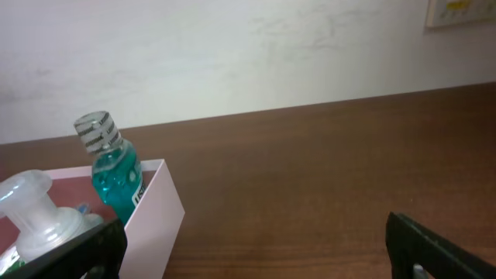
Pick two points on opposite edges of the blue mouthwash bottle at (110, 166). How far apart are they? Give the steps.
Actual size ≈ 4.6 cm
Opposite edges: (92, 173), (138, 158)
Size in the image = √((138 − 92)² + (173 − 158)²) = 48 px
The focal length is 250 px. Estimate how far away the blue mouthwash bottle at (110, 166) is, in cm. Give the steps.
Distance from the camera = focal length × actual size ÷ size in the image = 250 × 4.6 ÷ 48 = 24.0 cm
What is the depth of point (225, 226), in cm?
31.9
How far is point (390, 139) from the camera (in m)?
0.433
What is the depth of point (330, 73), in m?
0.574
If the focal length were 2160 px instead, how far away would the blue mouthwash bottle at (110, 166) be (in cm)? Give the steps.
Distance from the camera = focal length × actual size ÷ size in the image = 2160 × 4.6 ÷ 48 = 207.0 cm
